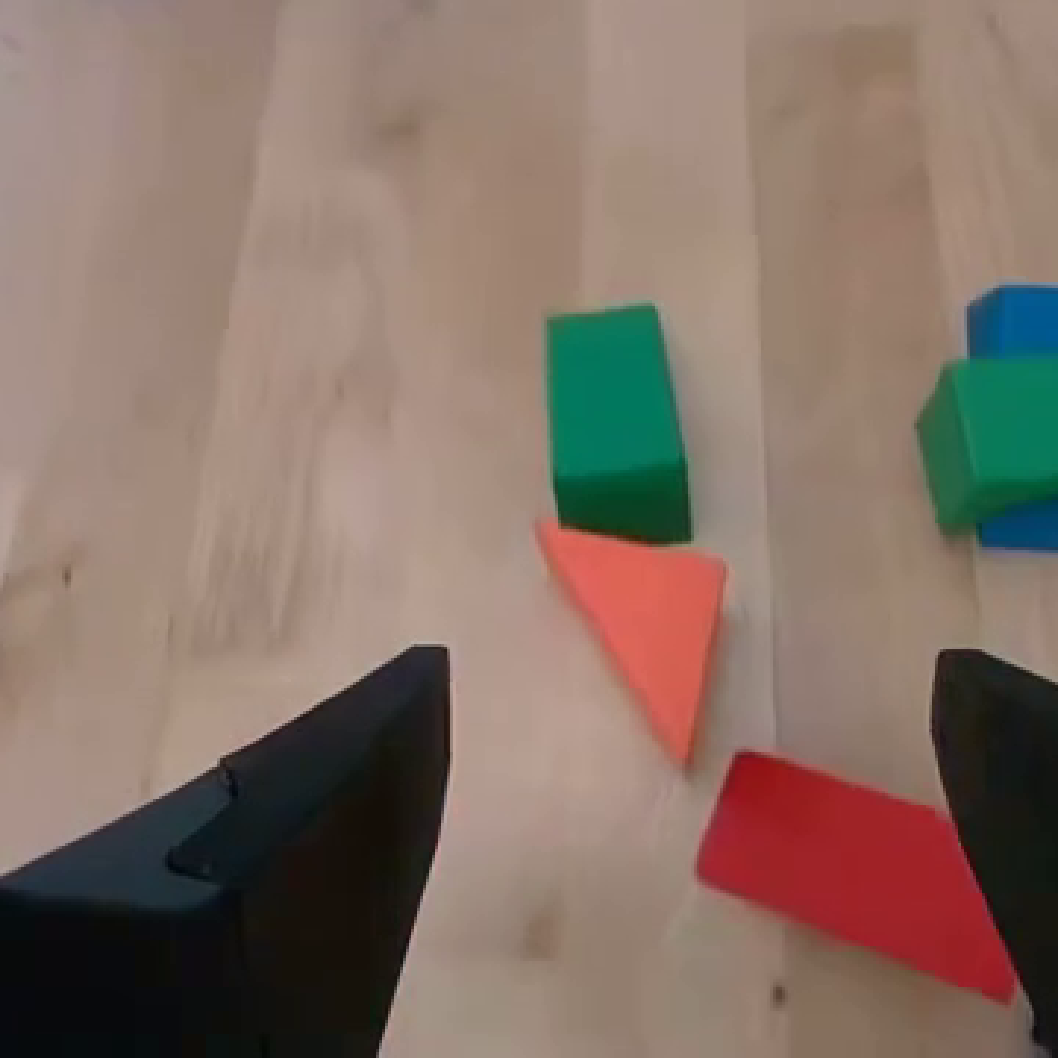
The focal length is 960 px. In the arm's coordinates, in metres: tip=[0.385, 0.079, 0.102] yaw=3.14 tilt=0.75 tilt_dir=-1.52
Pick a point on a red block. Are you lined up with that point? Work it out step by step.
Red block: at (824, 850)
Where the gripper would land if lowered straight down: (688, 813)
Error right in the image ≈ 0.027 m
Error up in the image ≈ -0.009 m
Image right, in the arm's axes = (cos(yaw), sin(yaw)) = (cos(3.14), sin(3.14)) = (-1.000, 0.002)
Image up, in the arm's axes = (-sin(yaw), cos(yaw)) = (-0.002, -1.000)
Move = error right × image right + error up × image up = 0.027 × (-1.000, 0.002) + (-0.009) × (-0.002, -1.000) = (-0.027, 0.009) m
New position = tip + move = (0.385, 0.079) + (-0.027, 0.009) = (0.358, 0.088) m
Distance to move = √((-0.027)² + 0.009²) = 0.028 m
Lined up (within 0.02 m)? 0.028 ≥ 0.02, so no
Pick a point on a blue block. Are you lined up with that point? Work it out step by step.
Blue block: at (1027, 321)
Where the gripper would land if lowered straight down: (688, 813)
Error right in the image ≈ 0.080 m
Error up in the image ≈ 0.104 m
Image right, in the arm's axes = (cos(yaw), sin(yaw)) = (cos(3.14), sin(3.14)) = (-1.000, 0.002)
Image up, in the arm's axes = (-sin(yaw), cos(yaw)) = (-0.002, -1.000)
Move = error right × image right + error up × image up = 0.080 × (-1.000, 0.002) + 0.104 × (-0.002, -1.000) = (-0.080, -0.104) m
New position = tip + move = (0.385, 0.079) + (-0.080, -0.104) = (0.305, -0.025) m
Distance to move = √((-0.080)² + (-0.104)²) = 0.131 m
Lined up (within 0.02 m)? 0.131 ≥ 0.02, so no
